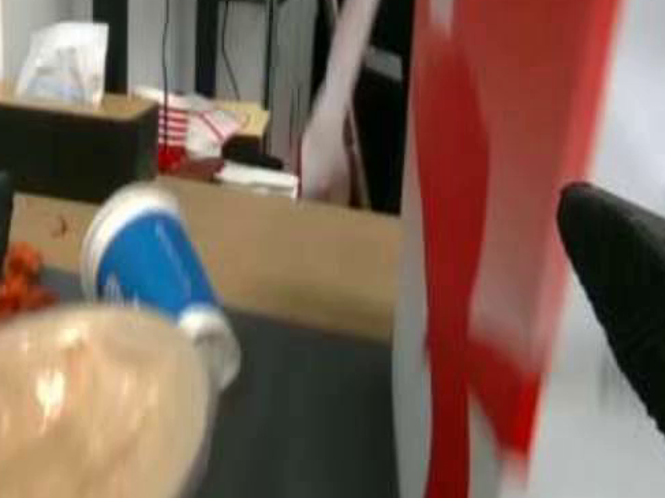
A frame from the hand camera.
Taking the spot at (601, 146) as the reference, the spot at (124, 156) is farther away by 49.3 cm.
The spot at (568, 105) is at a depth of 20.0 cm.
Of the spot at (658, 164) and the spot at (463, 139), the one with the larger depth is the spot at (463, 139).
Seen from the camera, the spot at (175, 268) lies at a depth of 46.9 cm.
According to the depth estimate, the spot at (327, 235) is 71.9 cm from the camera.
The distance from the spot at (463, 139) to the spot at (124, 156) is 51.3 cm.
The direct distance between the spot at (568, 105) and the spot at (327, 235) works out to 52.5 cm.
